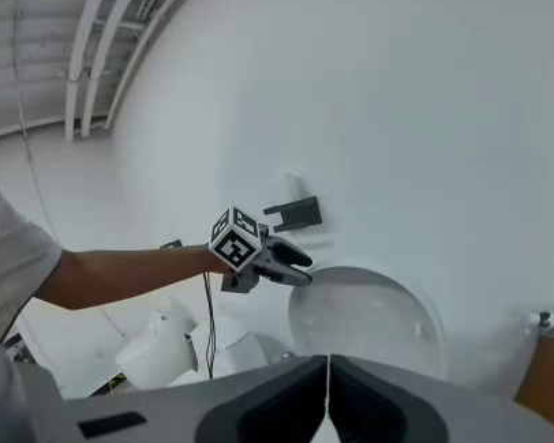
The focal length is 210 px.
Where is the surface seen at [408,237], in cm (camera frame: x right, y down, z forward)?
(38.0, 3.8, 51.7)

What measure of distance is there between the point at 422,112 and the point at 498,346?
79.1 centimetres

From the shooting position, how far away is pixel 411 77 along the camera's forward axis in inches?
16.63

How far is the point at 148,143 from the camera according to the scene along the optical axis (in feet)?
4.771

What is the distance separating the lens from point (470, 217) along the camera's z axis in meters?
0.394

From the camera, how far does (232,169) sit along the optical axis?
3.007ft

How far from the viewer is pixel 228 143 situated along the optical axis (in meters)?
0.899

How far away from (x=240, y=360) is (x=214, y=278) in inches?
22.42

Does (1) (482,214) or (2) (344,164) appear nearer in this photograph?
(1) (482,214)

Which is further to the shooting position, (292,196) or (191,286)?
(191,286)

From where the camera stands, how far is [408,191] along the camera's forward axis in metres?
0.495

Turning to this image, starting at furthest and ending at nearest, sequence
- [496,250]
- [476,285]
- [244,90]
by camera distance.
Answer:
1. [244,90]
2. [476,285]
3. [496,250]

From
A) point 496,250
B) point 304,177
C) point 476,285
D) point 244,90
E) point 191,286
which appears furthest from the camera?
point 191,286

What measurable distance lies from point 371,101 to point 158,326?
6.511 ft

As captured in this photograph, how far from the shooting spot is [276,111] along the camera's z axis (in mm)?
712

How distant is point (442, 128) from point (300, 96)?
44.0cm

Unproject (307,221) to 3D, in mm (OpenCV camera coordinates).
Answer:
(102, -1, 692)

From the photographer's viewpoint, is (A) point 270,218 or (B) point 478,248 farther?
(A) point 270,218

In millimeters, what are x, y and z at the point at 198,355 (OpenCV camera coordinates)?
(-479, 726, 1019)

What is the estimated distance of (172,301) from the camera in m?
1.910

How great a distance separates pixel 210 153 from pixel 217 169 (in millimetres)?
90

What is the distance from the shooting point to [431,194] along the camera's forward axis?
453 millimetres

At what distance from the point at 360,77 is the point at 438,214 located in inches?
17.65
